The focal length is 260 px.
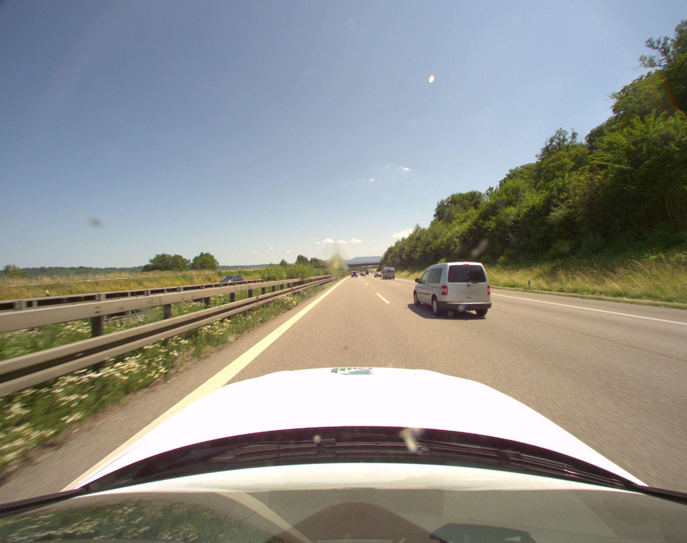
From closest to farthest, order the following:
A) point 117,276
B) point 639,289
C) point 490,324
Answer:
point 490,324 → point 639,289 → point 117,276

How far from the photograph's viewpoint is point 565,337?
18.9 ft

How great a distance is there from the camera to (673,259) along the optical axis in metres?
14.2

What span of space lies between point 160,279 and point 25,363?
41.3 metres

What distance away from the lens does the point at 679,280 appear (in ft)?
41.8

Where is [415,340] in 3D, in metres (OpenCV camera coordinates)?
(1.48, 1.53, 5.69)

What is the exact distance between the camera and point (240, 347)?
17.0ft

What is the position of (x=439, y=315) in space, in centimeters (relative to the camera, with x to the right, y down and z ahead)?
(314, 154, 883)

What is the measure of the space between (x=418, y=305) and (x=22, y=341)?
11036 mm

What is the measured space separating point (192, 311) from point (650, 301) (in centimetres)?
1762

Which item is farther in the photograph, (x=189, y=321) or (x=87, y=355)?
(x=189, y=321)

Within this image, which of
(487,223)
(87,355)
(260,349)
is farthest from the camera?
(487,223)

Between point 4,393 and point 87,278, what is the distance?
34.2 metres

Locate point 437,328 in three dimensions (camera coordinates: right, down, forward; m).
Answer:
(2.35, 1.52, 6.78)

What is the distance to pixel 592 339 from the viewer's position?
551cm

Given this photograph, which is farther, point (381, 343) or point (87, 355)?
point (381, 343)

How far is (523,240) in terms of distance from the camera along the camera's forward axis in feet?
102

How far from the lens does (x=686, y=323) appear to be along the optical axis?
7.14m

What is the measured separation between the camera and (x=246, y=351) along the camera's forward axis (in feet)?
16.0

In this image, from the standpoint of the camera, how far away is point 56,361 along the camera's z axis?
2.76 meters

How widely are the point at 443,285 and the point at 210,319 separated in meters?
6.53

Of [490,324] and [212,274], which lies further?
[212,274]

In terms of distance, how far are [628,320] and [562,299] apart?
6716 mm
